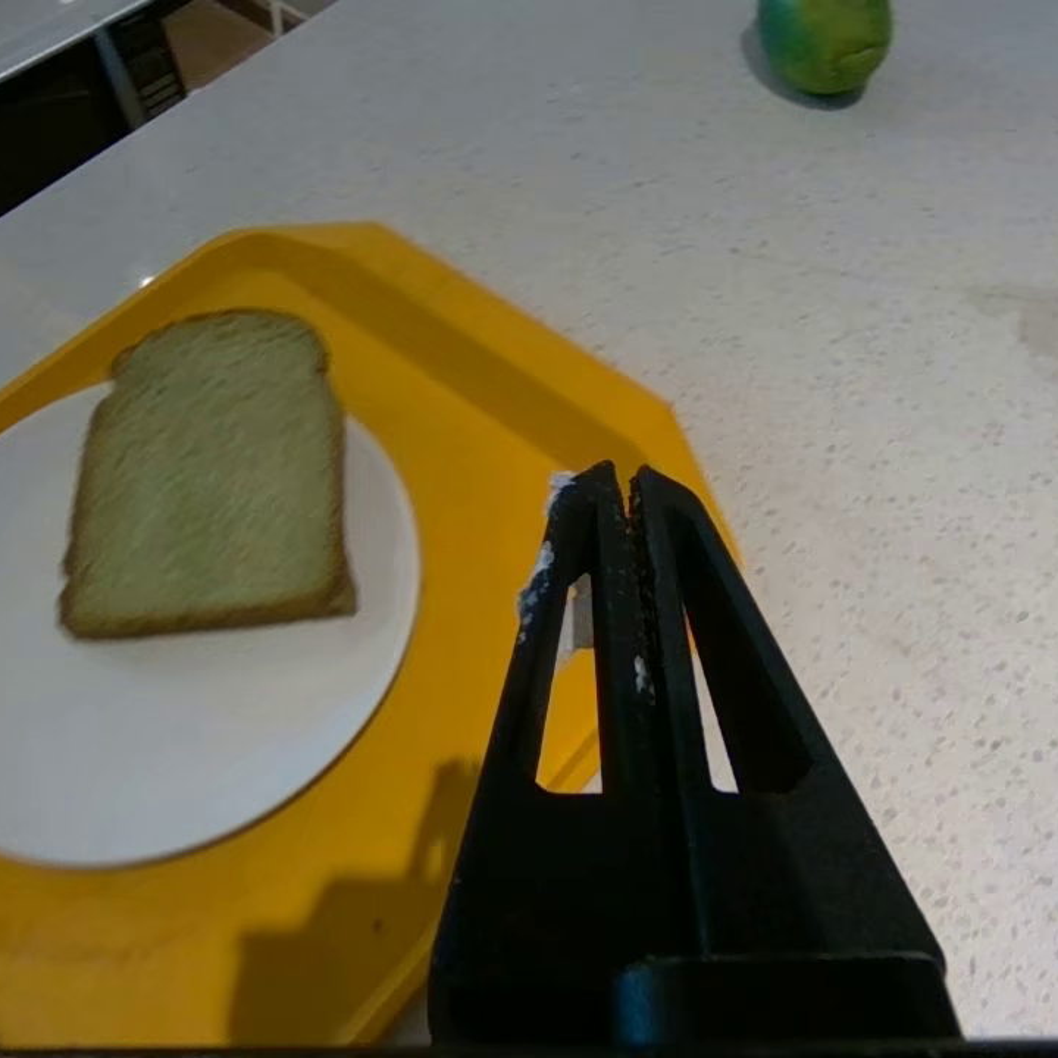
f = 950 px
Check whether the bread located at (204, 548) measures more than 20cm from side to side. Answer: No
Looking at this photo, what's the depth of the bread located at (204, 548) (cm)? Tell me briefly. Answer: The camera sees the bread located at (204, 548) at a depth of 36.1cm.
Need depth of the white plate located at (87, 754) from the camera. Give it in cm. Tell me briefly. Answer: Looking through the camera, the white plate located at (87, 754) is about 33.9cm away.
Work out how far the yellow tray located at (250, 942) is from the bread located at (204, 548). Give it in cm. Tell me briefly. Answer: Going straight from the yellow tray located at (250, 942) to the bread located at (204, 548) covers 14.3cm.
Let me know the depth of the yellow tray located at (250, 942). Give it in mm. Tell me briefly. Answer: The estimated depth of the yellow tray located at (250, 942) from the camera is 317mm.
